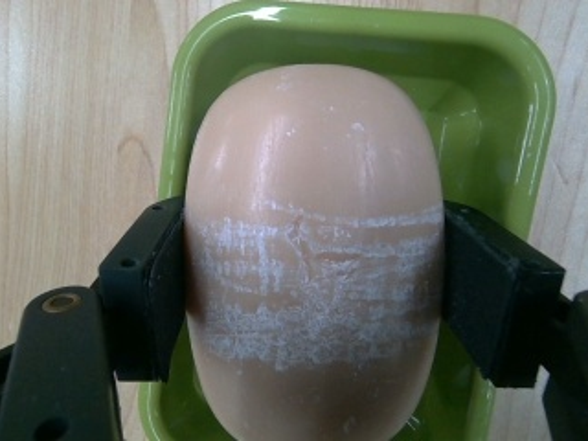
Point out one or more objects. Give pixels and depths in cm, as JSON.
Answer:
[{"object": "green dish", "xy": [513, 101], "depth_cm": 9.5}, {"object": "pink soap bar", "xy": [311, 267], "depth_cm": 6.6}]

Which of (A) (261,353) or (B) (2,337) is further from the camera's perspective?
(B) (2,337)

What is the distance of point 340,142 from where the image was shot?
6.7 cm

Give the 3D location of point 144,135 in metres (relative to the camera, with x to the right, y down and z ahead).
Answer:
(-0.052, -0.030, 0.135)

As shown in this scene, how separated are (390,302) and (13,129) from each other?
0.474 ft

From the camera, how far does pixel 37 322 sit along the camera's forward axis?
0.058m

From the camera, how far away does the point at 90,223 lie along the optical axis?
0.139 metres

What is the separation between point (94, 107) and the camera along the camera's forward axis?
0.135 metres

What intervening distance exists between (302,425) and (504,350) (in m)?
0.037

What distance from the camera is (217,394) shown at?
7.5cm

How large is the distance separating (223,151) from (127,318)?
0.032m

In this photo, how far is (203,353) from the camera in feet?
0.246

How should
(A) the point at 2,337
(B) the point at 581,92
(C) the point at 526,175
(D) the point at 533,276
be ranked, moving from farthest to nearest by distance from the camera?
1. (A) the point at 2,337
2. (B) the point at 581,92
3. (C) the point at 526,175
4. (D) the point at 533,276

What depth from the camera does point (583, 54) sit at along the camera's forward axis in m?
0.122

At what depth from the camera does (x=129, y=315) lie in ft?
0.210

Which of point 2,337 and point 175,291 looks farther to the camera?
point 2,337

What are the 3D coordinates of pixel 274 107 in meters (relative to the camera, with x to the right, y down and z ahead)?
(-0.003, -0.019, 0.068)

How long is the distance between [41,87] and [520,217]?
0.155 metres
